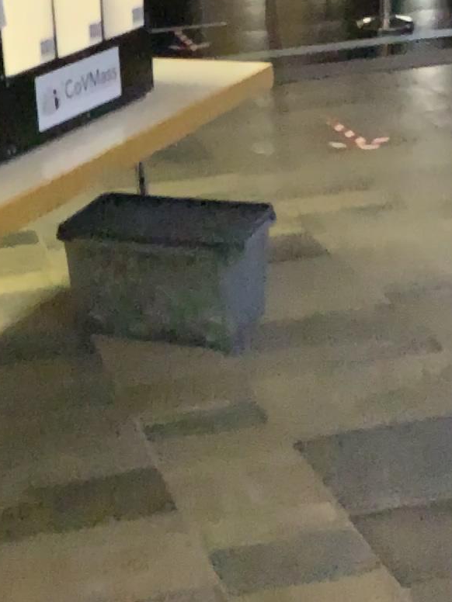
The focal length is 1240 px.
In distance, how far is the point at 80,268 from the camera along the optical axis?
12.1 ft

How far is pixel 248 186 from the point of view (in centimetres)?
499

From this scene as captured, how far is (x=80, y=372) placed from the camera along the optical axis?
11.5ft

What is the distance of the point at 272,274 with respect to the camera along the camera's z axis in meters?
4.12

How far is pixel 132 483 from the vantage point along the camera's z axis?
9.67 feet

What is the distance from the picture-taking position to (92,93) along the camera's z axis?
3231 mm

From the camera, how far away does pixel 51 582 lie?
2581 mm

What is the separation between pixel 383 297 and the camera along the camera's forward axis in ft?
12.8

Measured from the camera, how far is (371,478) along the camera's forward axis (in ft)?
9.64
